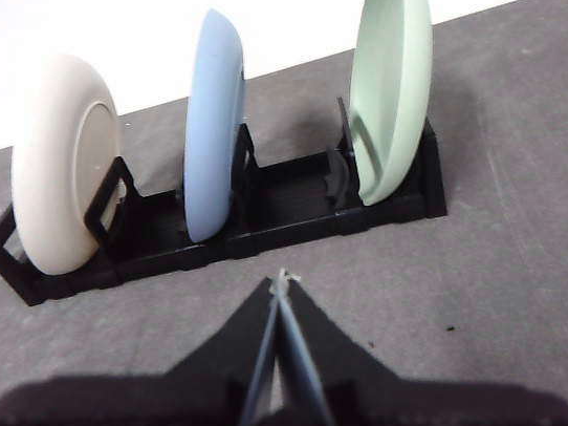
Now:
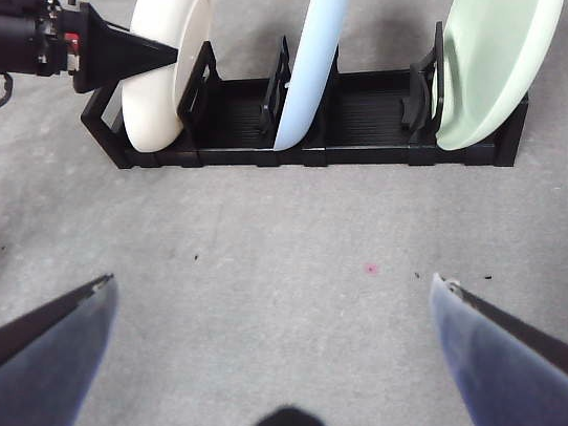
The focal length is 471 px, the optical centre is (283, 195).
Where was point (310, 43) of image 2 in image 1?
[199, 104]
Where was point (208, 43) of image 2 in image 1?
[119, 159]
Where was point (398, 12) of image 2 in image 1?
[311, 115]
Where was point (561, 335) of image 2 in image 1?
[550, 374]
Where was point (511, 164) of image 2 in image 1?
[445, 212]
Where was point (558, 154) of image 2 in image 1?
[488, 195]
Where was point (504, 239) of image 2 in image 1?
[457, 285]
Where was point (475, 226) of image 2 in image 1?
[423, 278]
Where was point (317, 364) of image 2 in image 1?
out of view
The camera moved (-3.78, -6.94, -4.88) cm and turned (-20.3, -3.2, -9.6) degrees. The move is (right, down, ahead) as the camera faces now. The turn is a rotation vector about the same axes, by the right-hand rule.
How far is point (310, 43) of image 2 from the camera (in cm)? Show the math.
Match in image 1: (199, 104)
Lens distortion: small
Corrected for the turn = (199, 104) rotated by (20.3, 3.2, 9.6) degrees = (249, -102)
Shift in y = -102 - 43 = -145 px
Pixels from centre = -102 - 195 = -297 px
Depth = (focal length * move down - pixels from centre * move ahead) / shift = (471 * (-6.94) - (-297) * (-4.88)) / (-145) = (-3268.74 - 1449.36) / (-145) = -4718.1 / (-145) = 32.5 cm
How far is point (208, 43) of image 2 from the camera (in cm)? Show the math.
Match in image 1: (119, 159)
Lens distortion: small
Corrected for the turn = (119, 159) rotated by (20.3, 3.2, 9.6) degrees = (156, -47)
Shift in y = -47 - 43 = -90 px
Pixels from centre = -47 - 195 = -242 px
Depth = (focal length * move down - pixels from centre * move ahead) / shift = (471 * (-6.94) - (-242) * (-4.88)) / (-90) = (-3268.74 - 1180.96) / (-90) = -4449.7 / (-90) = 49.4 cm
